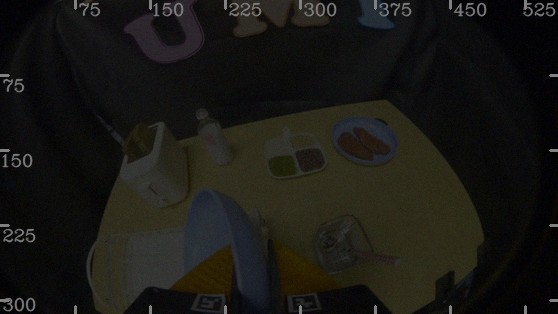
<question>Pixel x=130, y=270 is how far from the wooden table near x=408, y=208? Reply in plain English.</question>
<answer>My estimate is 28.8 in.</answer>
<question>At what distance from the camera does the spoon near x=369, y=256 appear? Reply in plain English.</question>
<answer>Roughly 9.3 in from the viewpoint.</answer>
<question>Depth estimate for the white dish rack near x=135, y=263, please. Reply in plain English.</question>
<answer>The camera is 12.4 in from the white dish rack near x=135, y=263.</answer>
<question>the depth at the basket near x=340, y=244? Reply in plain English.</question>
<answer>Maybe 13.3 in.</answer>
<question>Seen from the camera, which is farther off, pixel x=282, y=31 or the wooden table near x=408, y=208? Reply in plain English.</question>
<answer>Pixel x=282, y=31, by depth.</answer>
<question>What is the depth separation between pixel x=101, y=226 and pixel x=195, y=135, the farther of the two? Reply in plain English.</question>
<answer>Depth difference is 18.9 in.</answer>
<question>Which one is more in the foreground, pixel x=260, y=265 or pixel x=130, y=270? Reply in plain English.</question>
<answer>pixel x=260, y=265</answer>
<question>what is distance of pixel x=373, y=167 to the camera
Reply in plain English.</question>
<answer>19.4 in.</answer>
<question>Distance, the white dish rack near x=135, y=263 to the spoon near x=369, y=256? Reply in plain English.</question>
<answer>Looks like 20.7 in.</answer>
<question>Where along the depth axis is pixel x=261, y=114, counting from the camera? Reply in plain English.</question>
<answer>That's 34.5 in.</answer>
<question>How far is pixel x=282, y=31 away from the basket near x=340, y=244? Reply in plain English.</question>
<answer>approx 30.5 in</answer>
